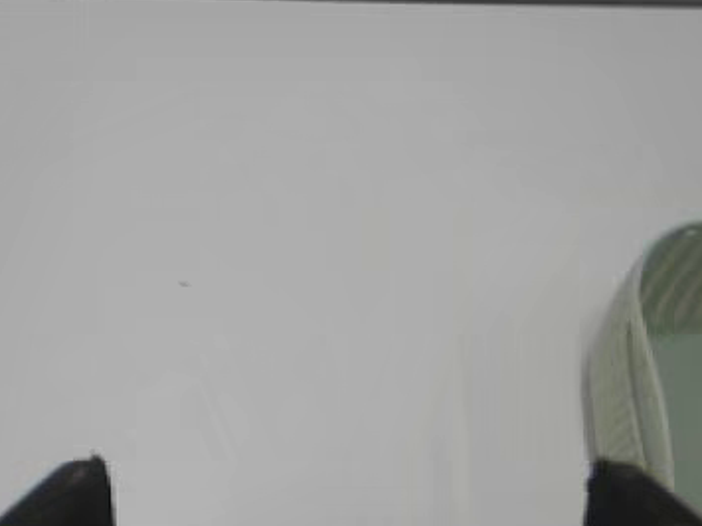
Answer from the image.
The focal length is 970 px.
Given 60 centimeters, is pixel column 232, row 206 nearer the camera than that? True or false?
true
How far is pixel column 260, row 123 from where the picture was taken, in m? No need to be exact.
0.46 meters.
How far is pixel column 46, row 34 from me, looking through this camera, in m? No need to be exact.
0.48 meters or so.
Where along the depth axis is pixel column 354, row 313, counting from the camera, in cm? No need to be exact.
42 centimeters, roughly.
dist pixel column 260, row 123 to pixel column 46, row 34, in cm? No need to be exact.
About 12 centimeters.
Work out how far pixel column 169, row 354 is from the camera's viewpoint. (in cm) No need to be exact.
I'd say 40 centimeters.
